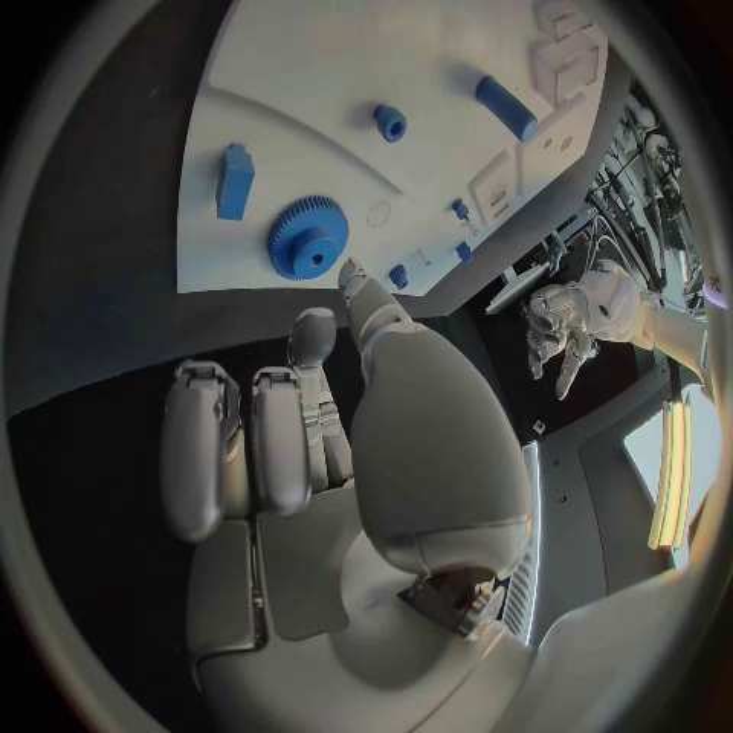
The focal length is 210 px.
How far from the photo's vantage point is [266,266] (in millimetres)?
143

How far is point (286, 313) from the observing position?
21.8cm

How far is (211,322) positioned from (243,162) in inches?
5.27

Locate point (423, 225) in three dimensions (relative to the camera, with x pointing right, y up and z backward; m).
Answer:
(0.067, 0.120, -0.192)

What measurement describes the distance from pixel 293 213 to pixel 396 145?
0.226ft

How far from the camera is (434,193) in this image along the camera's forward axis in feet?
0.478

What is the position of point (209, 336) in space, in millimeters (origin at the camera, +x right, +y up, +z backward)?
(-147, 23, -169)

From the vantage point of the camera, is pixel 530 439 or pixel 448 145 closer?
pixel 448 145

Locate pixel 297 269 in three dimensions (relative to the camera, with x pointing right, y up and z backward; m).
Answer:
(-0.043, 0.053, -0.130)

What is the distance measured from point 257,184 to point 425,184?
0.121 meters

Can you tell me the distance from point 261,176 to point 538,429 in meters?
3.099

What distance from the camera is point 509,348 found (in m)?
2.151

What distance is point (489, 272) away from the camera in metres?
0.499

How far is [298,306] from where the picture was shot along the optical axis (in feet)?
0.718

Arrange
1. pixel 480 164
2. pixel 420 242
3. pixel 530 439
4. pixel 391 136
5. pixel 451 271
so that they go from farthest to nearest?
pixel 530 439
pixel 451 271
pixel 420 242
pixel 480 164
pixel 391 136

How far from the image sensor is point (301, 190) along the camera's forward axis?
105 millimetres

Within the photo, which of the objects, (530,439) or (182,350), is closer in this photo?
(182,350)

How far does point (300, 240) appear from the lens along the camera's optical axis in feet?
0.387

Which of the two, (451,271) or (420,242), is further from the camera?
(451,271)

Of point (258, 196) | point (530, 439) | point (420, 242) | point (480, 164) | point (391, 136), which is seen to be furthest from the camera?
point (530, 439)

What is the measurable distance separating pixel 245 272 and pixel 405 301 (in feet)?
0.973

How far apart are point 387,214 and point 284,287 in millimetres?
105

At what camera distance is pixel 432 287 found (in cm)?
38.9
